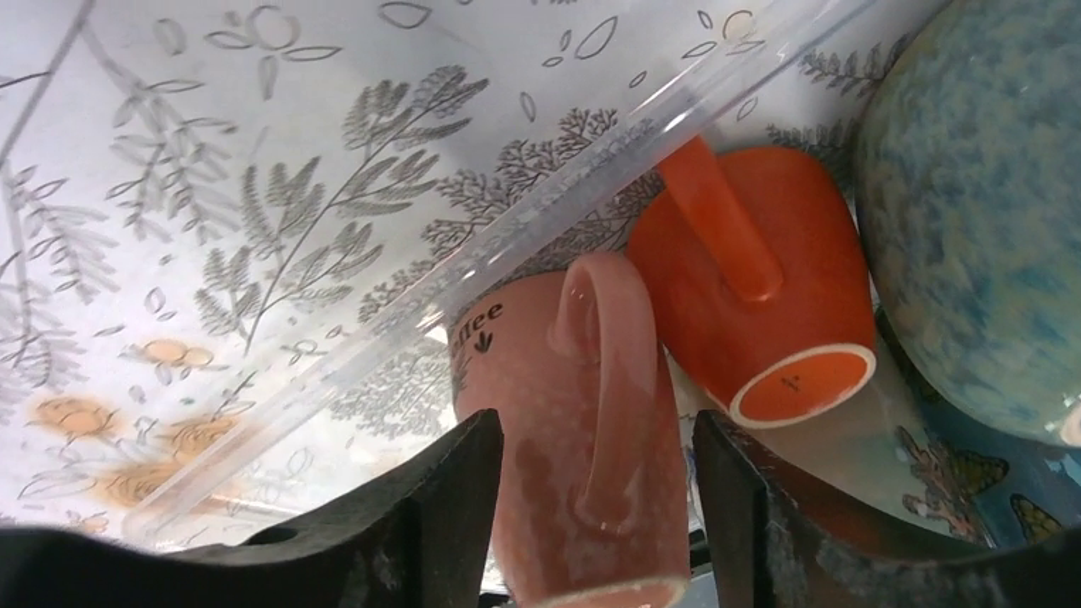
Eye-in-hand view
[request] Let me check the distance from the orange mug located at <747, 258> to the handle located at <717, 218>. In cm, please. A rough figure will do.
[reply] 1 cm
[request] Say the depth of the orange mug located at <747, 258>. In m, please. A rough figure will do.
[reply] 0.14 m
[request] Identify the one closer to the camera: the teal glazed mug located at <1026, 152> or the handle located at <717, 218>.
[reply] the teal glazed mug
